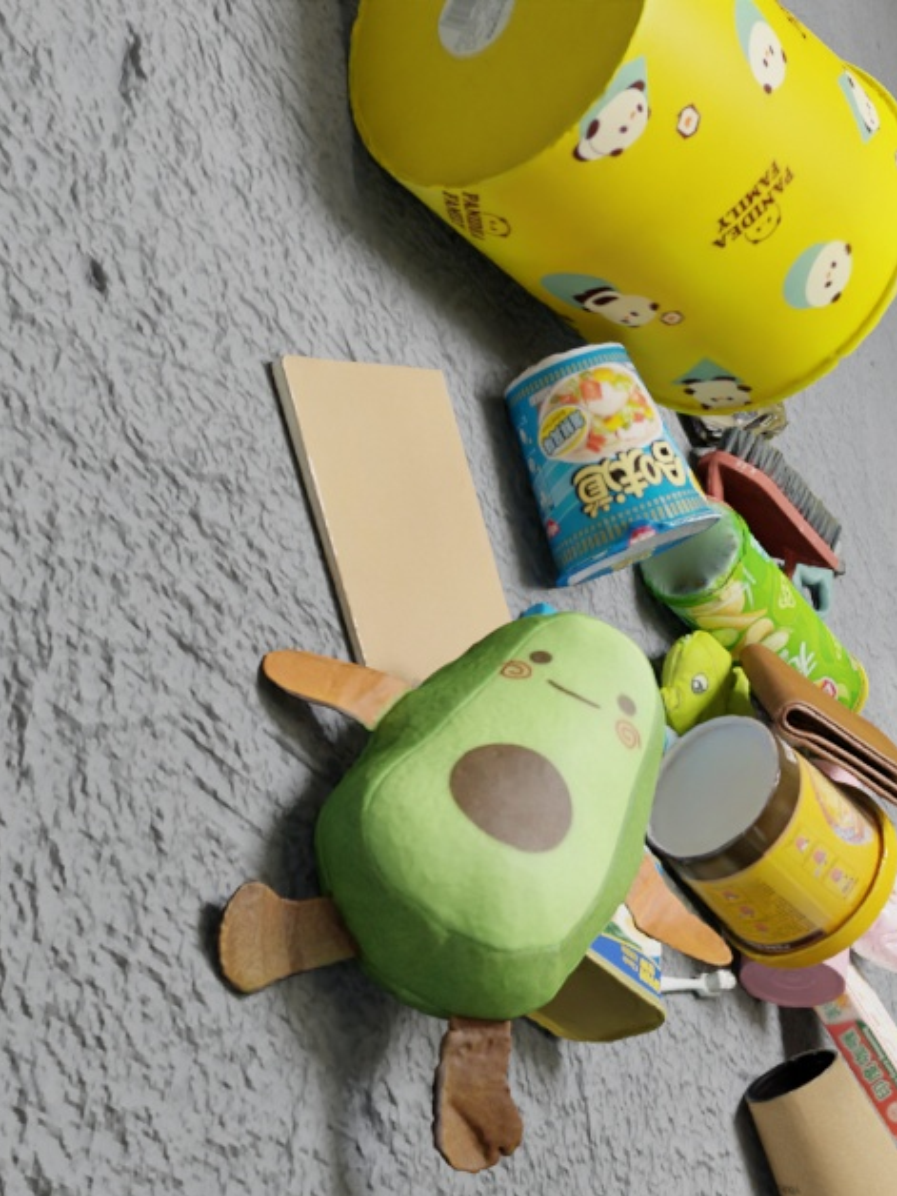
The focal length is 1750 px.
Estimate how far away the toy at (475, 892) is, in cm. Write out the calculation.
Edge pixels: (489, 633), (489, 1168)
Physical size across the view ≈ 21.7 cm
Apparent size = 1168 − 633 = 535 px
Depth = focal length × physical size ÷ apparent size = 1750 × 21.7 ÷ 535 = 71.0 cm
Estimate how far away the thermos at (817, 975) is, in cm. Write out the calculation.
Edge pixels: (837, 767), (751, 996)
Physical size across the view ≈ 15.4 cm
Apparent size = √((837 − 751)² + (996 − 767)²) = 245 px
Depth = focal length × physical size ÷ apparent size = 1750 × 15.4 ÷ 245 = 110.0 cm
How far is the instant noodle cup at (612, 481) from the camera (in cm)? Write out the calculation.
Edge pixels: (549, 355), (643, 558)
Physical size across the view ≈ 12.1 cm
Apparent size = √((643 − 549)² + (558 − 355)²) = 224 px
Depth = focal length × physical size ÷ apparent size = 1750 × 12.1 ÷ 224 = 94.5 cm
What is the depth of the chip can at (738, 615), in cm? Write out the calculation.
Edge pixels: (705, 530), (863, 712)
Physical size across the view ≈ 15.7 cm
Apparent size = √((863 − 705)² + (712 − 530)²) = 241 px
Depth = focal length × physical size ÷ apparent size = 1750 × 15.7 ÷ 241 = 114.0 cm
